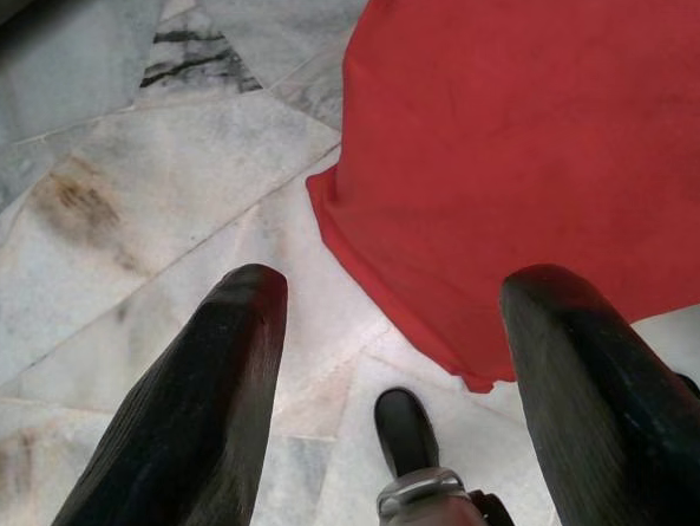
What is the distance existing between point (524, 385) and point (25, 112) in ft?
3.054

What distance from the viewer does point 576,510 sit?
0.072 m

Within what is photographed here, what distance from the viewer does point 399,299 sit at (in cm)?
60.0

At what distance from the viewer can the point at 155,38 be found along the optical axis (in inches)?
30.25

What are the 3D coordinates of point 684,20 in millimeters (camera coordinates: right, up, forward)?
(172, 125, 239)

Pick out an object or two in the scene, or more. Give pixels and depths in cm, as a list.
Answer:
- floor (132, 245): 71.9 cm

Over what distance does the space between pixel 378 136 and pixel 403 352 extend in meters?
0.324

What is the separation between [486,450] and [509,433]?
0.120 ft

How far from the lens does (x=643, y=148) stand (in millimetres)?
279

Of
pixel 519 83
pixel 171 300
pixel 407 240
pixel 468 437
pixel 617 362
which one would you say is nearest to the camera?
pixel 617 362

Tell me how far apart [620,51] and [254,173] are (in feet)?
1.743

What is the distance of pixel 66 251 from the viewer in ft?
2.407

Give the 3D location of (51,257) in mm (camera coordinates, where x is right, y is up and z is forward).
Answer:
(-456, 9, 736)

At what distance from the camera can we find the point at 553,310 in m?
0.079

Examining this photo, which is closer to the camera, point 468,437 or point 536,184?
point 536,184

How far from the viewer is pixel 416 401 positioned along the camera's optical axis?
62.5 centimetres

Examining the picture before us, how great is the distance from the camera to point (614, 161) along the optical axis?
0.293 meters

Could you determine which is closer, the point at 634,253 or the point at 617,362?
the point at 617,362
